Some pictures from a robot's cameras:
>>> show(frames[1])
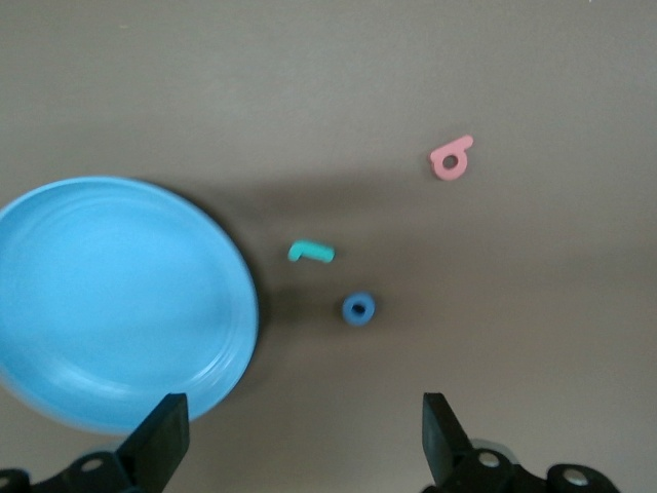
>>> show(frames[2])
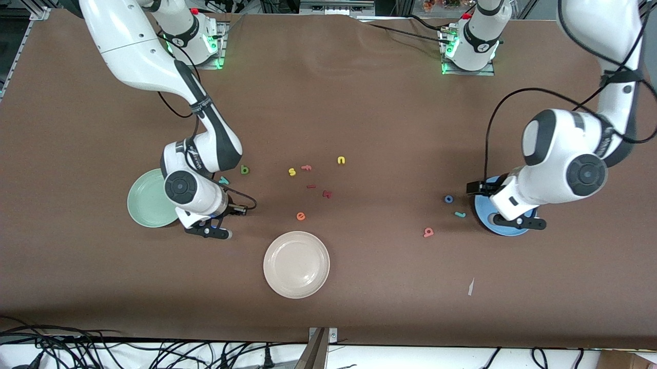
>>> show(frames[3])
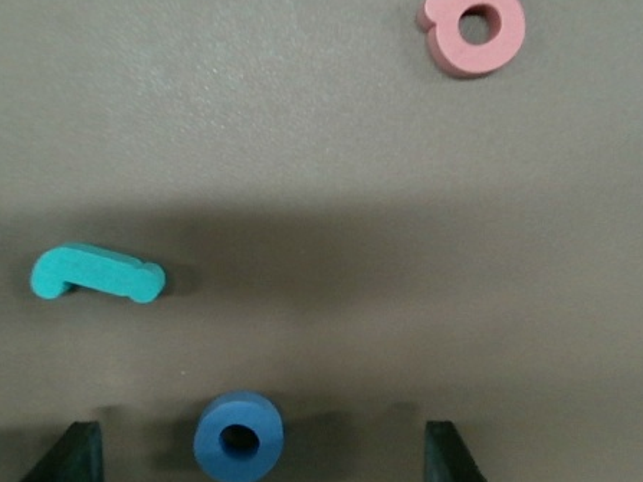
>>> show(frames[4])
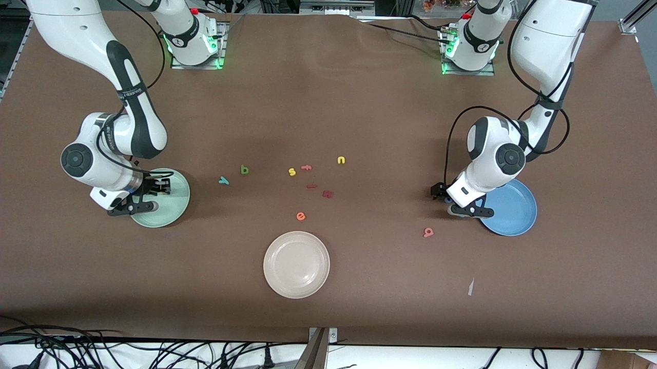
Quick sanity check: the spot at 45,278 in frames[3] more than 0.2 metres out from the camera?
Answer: No
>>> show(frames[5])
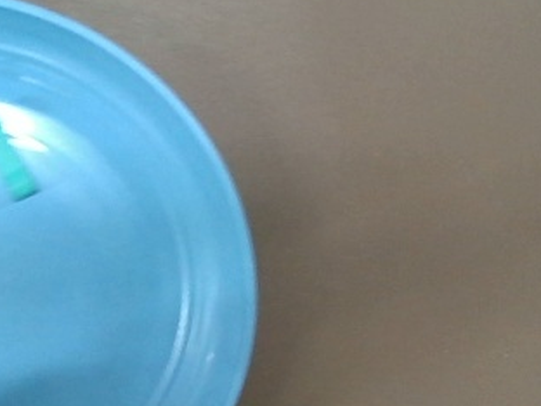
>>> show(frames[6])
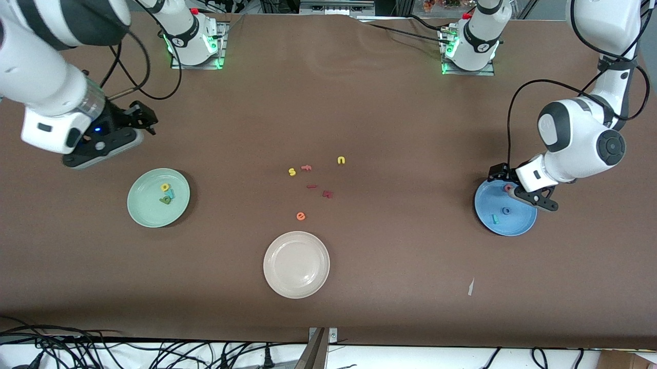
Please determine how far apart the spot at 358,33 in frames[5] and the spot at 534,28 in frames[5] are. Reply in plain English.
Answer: My estimate is 0.072 metres.
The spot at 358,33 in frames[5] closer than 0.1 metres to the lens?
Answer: No
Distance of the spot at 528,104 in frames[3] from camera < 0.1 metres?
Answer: No
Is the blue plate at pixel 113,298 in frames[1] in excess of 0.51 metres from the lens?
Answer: No
